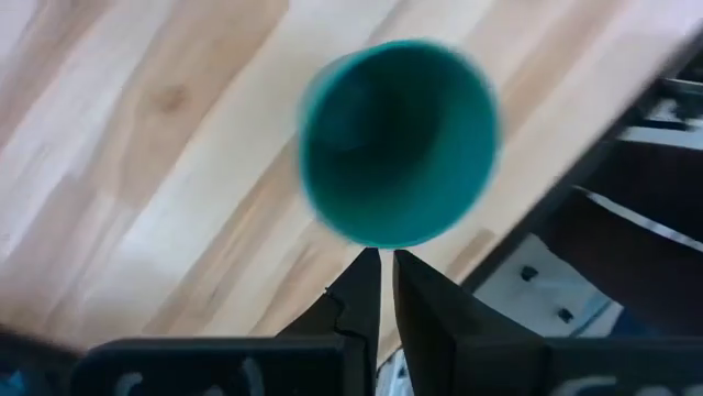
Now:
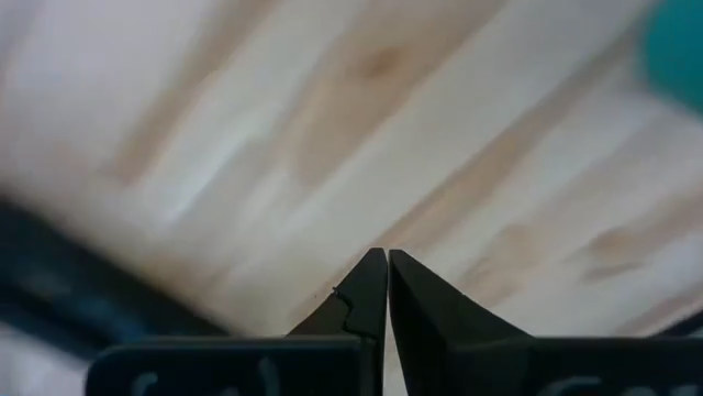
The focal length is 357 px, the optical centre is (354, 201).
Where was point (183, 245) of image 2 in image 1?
[19, 281]
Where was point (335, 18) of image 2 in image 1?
[124, 65]
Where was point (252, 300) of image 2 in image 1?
[105, 322]
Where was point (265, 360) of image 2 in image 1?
on the gripper
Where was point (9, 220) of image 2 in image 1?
out of view
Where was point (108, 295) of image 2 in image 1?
out of view
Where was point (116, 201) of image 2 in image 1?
out of view
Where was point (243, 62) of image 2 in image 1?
[46, 107]
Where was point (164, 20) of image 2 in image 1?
out of view
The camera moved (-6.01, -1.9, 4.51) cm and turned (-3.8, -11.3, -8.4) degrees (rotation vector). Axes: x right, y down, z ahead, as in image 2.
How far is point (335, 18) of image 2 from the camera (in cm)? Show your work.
Match in image 1: (124, 65)
Lens distortion: small
Without the rotation = (124, 65) rotated by (3.8, 11.3, 8.4) degrees = (230, 26)
Disparity in x = 230 − 335 = -105 px
Pixels from centre = 230 − 354 = -124 px
Depth = (focal length × move right − pixels from centre × move ahead) ÷ disparity = (357 × (-6.01) − (-124) × 4.51) ÷ (-105) = (-2145.57 − (-559.24)) ÷ (-105) = -1586.33 ÷ (-105) = 15.1 cm
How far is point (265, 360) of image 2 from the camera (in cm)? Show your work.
Match in image 1: it moves with the camera, so can't triangulate
Estimated depth ≈ 3.4 cm
